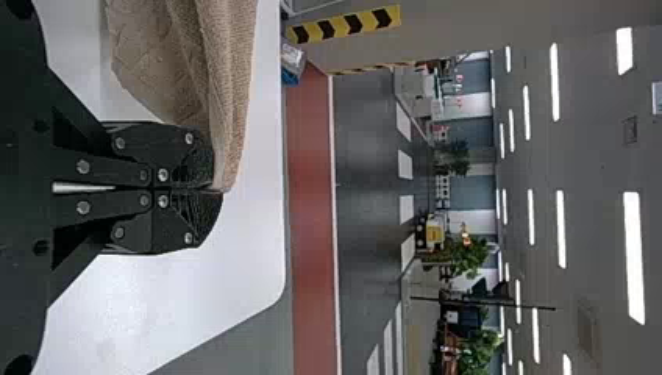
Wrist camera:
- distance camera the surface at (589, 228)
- Looks like 436 centimeters.
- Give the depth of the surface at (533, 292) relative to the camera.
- Looks like 789 centimeters.
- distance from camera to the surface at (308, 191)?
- Its depth is about 271 centimeters.
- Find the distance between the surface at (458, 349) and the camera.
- Close to 1110 centimeters.
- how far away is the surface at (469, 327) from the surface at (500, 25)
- Close to 1254 centimeters.
